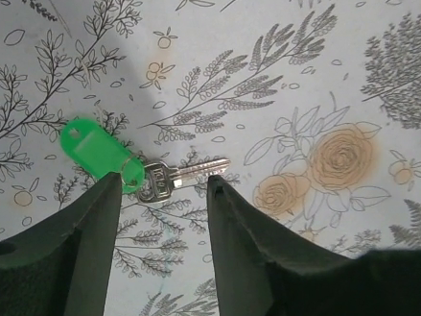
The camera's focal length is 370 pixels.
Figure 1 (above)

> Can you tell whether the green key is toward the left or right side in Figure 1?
left
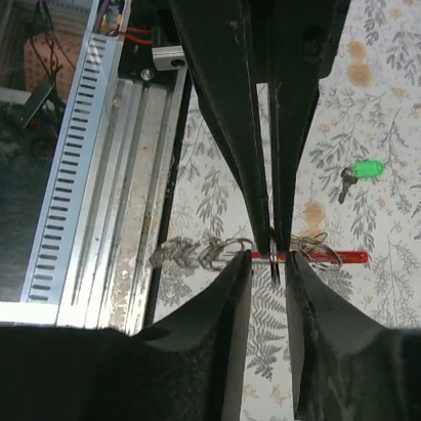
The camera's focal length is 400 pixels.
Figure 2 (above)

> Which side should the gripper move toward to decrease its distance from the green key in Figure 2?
right
